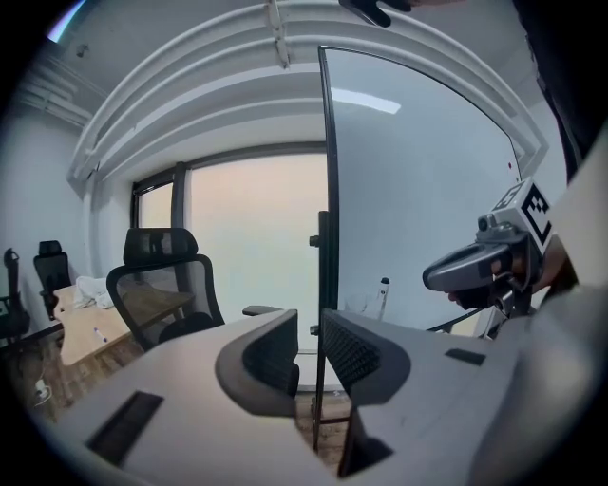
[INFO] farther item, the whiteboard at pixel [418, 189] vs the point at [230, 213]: The point at [230, 213].
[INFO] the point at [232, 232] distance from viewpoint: 106.5 cm.
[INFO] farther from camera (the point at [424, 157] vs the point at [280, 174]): The point at [280, 174].
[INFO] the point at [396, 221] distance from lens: 27.6 cm.
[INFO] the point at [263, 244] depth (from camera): 105.7 cm.
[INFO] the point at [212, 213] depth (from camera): 106.3 cm.
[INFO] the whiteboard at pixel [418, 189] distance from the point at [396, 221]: 10.2 cm.
